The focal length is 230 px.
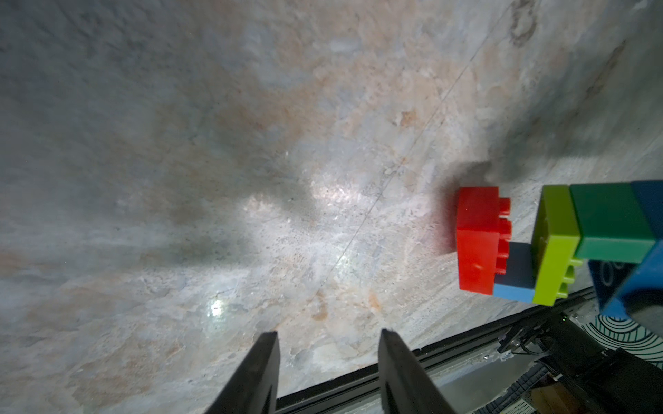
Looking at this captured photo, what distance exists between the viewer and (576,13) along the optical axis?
0.349ft

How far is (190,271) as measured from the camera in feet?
0.334

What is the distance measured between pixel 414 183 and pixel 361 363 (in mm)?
177

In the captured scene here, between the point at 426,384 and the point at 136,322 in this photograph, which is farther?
the point at 136,322

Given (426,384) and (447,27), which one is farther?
(447,27)

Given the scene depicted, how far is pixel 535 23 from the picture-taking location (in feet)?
0.333

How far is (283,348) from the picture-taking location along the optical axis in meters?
0.159

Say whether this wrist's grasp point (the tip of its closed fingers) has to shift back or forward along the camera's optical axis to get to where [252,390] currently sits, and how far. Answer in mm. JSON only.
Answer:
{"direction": "back", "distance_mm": 29}

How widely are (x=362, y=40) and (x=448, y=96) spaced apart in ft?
0.161

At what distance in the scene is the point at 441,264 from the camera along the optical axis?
17.9cm

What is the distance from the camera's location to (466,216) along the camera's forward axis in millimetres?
131

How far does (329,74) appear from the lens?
0.269 feet

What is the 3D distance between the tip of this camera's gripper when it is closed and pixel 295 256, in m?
0.041

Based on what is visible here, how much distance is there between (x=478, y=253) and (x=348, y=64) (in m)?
0.119

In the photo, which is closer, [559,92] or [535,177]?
[559,92]

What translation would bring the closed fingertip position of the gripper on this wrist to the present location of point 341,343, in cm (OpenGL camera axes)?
(1.1, -4.9, -9.1)

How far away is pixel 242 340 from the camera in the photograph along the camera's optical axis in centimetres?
13.8

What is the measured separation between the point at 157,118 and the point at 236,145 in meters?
0.023

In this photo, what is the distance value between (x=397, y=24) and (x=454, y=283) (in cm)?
19.4

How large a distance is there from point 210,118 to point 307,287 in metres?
0.096

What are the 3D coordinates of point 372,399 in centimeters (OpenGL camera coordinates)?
(5.3, -21.2, -27.8)

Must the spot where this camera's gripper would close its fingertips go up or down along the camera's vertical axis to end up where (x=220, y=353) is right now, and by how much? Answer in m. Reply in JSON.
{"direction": "down", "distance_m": 0.029}

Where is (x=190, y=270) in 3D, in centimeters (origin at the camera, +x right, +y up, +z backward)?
(-6.0, -2.5, -10.2)

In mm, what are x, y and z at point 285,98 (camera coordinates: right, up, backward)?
(-15, 36, -81)

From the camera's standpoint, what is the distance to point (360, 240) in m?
0.132

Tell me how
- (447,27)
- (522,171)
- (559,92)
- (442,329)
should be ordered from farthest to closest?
(442,329)
(522,171)
(559,92)
(447,27)

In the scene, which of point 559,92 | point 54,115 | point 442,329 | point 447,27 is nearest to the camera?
point 54,115
